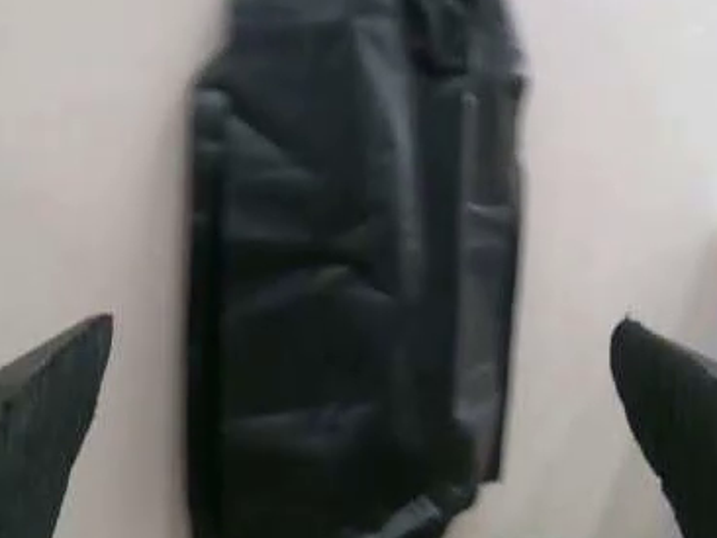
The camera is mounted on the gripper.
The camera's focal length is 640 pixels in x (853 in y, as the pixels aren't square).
The scene depth at point <504, 509> is 682 mm.
From the camera's viewpoint, the closer of point <414, 231> and point <596, 81> is point <414, 231>.
The depth of point <361, 276> is 429 mm.
Along the camera's viewing axis, point <400, 445> is 446 mm out.
Weighing point <14, 347> against point <586, 190> for camera distance, the nearer is point <14, 347>.
As the crow flies, point <596, 81> to point <414, 231> is 295 mm.
